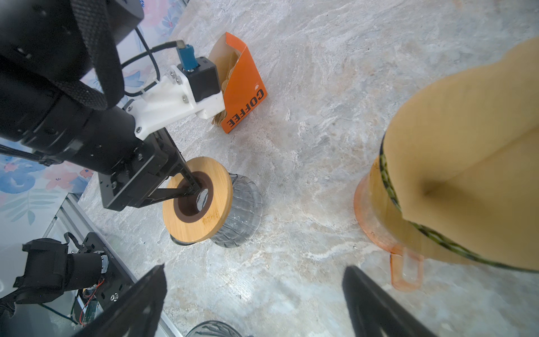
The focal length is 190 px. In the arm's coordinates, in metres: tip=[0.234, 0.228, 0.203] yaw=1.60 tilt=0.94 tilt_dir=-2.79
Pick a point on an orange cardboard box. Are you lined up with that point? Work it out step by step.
Orange cardboard box: at (245, 96)
Where the gripper would land if it went straight down: (311, 261)
Offset right in the picture ≈ -0.077 m
Offset up in the picture ≈ 0.252 m
Picture right, in the arm's axes = (cos(yaw), sin(yaw)) = (cos(1.60), sin(1.60)) = (-0.029, 1.000)
Picture up, in the arm's axes = (-sin(yaw), cos(yaw)) = (-1.000, -0.029)
Move = offset right * picture right + offset up * picture up = -0.077 * (-0.029, 1.000) + 0.252 * (-1.000, -0.029) = (-0.250, -0.084) m
Target = tip + move = (0.234, 0.228) + (-0.250, -0.084) = (-0.016, 0.144) m
Distance to move = sqrt((-0.250)^2 + (-0.084)^2) = 0.264 m
Lined up (within 0.02 m)? 0.264 >= 0.02, so no
